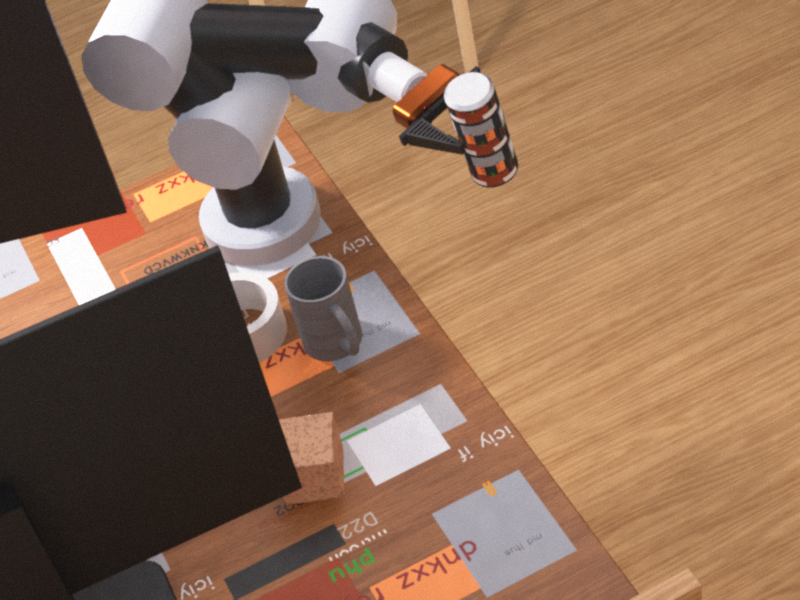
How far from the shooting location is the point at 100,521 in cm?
155.0

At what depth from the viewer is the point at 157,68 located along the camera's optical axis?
1.825m

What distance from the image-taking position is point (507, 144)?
6.097 ft

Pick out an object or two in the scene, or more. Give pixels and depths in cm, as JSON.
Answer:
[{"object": "can", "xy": [481, 129], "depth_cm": 181.8}, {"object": "mug", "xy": [323, 308], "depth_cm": 183.3}]

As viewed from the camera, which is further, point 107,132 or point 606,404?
point 107,132

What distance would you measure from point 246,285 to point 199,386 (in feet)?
1.482

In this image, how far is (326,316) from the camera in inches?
72.55

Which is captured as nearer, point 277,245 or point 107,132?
point 277,245

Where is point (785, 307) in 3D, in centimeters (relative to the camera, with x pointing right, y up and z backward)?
(64.5, -1.3, -293.2)

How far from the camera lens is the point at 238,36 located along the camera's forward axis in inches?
74.25

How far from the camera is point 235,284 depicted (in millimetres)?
1939

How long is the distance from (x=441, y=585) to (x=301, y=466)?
7.18 inches

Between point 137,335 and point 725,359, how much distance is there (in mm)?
1633

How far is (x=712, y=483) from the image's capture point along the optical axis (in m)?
2.714

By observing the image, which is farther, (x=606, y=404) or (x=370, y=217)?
(x=370, y=217)

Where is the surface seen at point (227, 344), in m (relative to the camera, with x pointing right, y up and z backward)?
(-0.145, -0.037, -1.477)

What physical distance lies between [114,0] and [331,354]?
1.447 ft

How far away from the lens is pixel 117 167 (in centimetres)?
346.8
